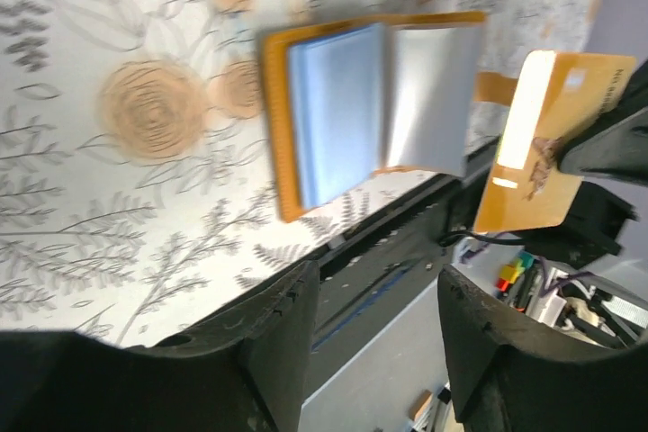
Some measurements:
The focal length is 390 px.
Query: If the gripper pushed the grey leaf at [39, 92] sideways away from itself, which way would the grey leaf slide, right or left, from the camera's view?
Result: Left.
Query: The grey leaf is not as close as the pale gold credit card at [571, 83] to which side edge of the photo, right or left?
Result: Right.
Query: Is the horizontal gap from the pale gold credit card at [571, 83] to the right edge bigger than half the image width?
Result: No.
